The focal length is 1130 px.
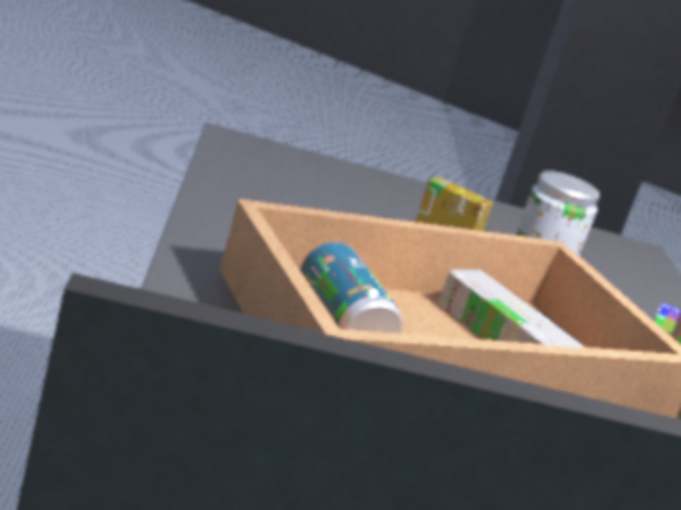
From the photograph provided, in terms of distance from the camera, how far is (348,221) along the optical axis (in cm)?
112.1

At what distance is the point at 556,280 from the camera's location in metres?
1.225

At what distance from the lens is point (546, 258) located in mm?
1228

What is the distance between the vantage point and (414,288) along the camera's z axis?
1.185 m

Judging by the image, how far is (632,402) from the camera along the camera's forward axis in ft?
3.343

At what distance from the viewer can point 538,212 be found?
1.291 m

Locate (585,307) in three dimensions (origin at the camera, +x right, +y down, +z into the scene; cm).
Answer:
(25.6, 5.5, 117.3)

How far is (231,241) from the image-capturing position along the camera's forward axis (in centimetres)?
109.0

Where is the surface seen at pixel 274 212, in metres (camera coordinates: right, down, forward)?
(-0.062, -0.040, 1.089)

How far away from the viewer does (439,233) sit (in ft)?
3.820

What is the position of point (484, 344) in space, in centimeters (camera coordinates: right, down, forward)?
(11.9, 7.4, 93.5)

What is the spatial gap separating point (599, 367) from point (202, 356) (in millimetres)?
505

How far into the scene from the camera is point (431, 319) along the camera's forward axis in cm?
113.3

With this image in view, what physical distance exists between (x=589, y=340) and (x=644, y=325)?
0.088 m
